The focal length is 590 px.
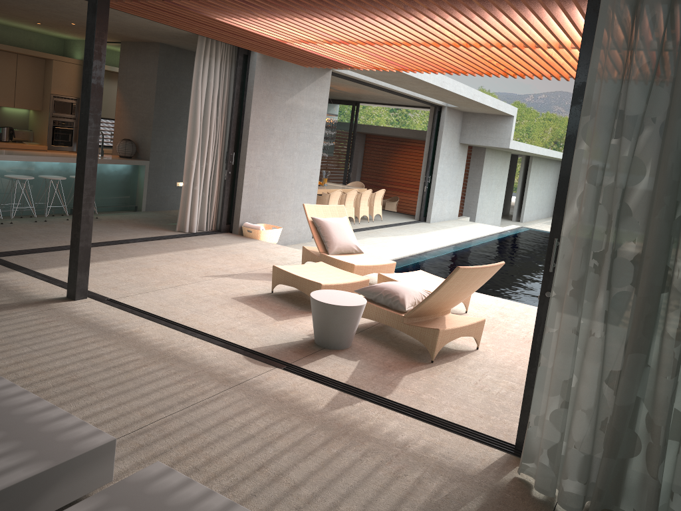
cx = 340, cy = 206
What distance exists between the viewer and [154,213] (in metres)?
10.3

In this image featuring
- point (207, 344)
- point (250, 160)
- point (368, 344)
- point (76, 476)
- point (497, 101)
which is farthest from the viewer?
point (497, 101)

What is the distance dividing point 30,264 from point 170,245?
2.00 m

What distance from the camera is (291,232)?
420 inches

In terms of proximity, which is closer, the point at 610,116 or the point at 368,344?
the point at 610,116

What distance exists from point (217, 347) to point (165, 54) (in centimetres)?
722

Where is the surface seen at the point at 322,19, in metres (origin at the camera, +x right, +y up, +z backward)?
(-0.17, 1.74, -5.50)

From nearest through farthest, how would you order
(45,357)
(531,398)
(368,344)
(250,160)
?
1. (531,398)
2. (45,357)
3. (368,344)
4. (250,160)

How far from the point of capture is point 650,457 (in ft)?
8.92

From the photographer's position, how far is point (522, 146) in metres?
18.0

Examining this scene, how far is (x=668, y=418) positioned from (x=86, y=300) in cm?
449

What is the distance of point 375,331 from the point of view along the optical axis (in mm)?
5383

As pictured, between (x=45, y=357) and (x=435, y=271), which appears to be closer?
(x=45, y=357)

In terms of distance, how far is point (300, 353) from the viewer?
459cm

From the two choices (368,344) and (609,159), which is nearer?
(609,159)

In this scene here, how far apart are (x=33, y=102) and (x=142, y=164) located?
8.21ft

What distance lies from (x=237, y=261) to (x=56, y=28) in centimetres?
573

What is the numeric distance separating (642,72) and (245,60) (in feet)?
23.9

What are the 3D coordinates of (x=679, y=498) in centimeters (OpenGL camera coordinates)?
(154, -133, -267)

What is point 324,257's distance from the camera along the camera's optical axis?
718 cm

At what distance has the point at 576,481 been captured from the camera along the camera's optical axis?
2.84m

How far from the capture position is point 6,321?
446cm

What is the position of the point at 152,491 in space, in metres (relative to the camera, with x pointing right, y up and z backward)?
(-0.72, -1.09, -2.25)
